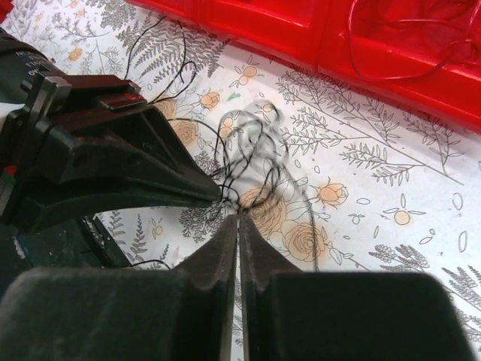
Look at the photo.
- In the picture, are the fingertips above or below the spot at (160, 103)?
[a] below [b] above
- [a]
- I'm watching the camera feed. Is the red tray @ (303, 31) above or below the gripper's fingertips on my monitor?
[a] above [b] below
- [a]
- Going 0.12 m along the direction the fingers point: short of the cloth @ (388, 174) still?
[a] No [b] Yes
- [a]
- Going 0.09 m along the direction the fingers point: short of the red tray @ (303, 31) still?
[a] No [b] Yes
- [b]
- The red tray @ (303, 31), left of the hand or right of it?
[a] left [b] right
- [b]
